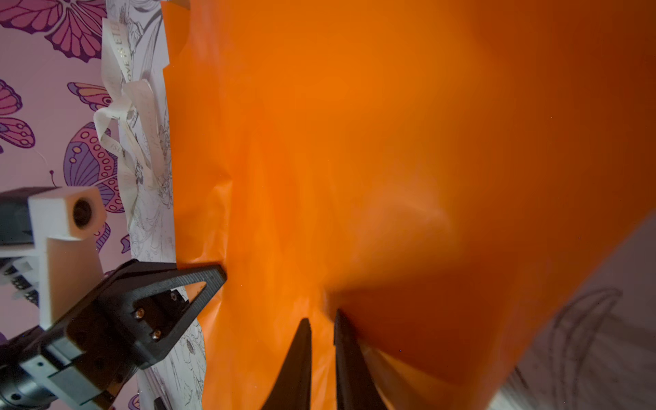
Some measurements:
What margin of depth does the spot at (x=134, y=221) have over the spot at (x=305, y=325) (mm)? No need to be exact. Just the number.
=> 363
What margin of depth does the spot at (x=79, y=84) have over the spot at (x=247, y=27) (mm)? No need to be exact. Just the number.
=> 364
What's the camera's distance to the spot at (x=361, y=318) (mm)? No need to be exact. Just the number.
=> 101
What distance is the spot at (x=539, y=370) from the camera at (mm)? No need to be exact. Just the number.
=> 74
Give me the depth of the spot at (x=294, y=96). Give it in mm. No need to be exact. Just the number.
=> 89
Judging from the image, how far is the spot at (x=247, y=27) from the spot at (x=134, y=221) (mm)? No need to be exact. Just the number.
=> 491
